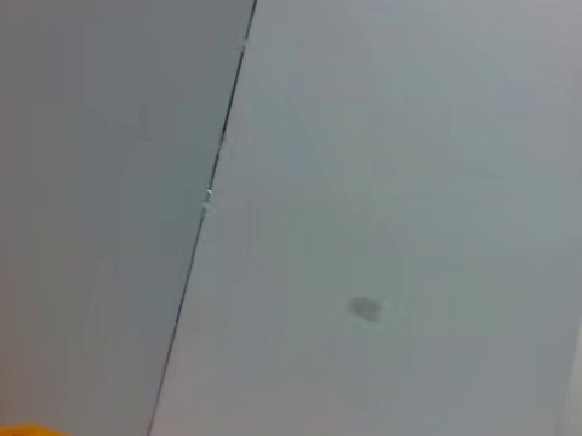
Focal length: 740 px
Operator: What distance is point [353, 349] from the camera at, in m?
Robot: about 0.76 m
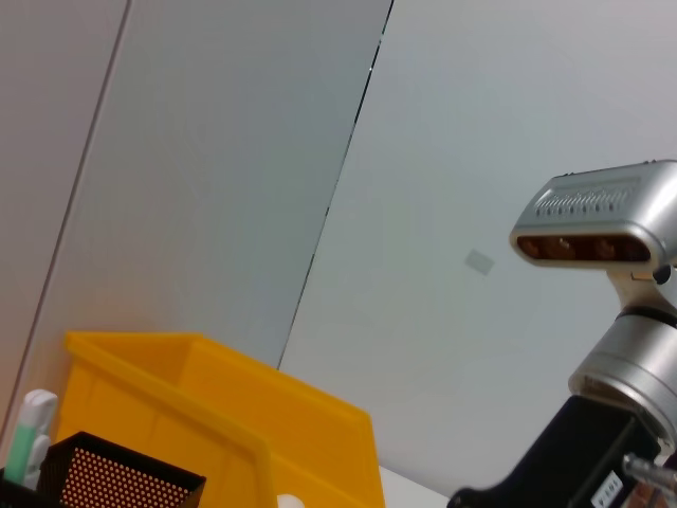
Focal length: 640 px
Operator: What distance is the yellow bin near [212, 413] from the camera at, in m?
Robot: about 0.40 m
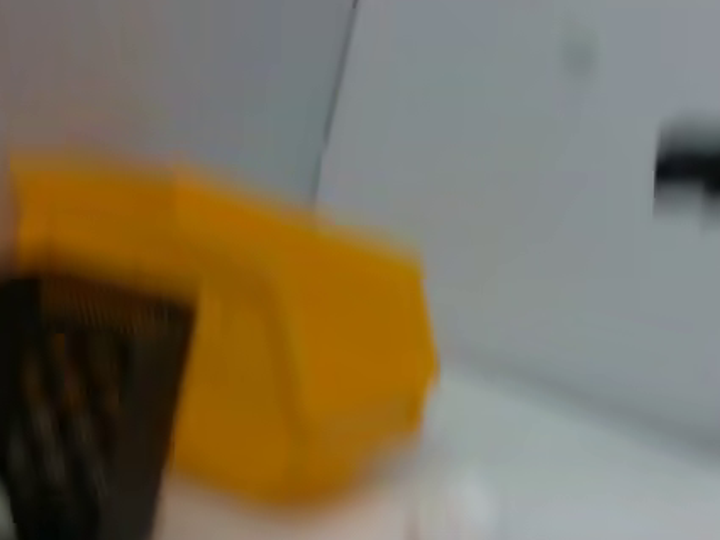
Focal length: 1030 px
Operator: What distance is the pen holder near [61, 440] from the camera at, in m?
Robot: about 0.38 m
